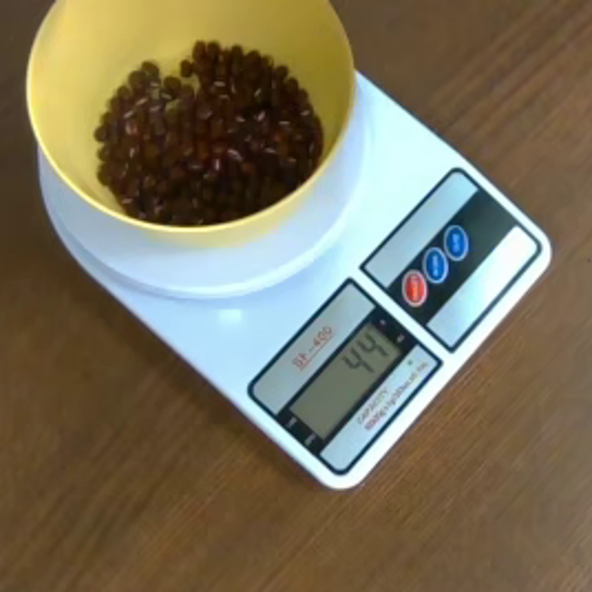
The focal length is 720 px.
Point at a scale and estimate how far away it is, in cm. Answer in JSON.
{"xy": [328, 319], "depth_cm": 31.1}
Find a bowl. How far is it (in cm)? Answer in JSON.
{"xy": [100, 34], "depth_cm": 28.3}
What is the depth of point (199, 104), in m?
0.30
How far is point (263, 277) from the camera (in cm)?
30.1
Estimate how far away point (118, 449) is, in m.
0.32
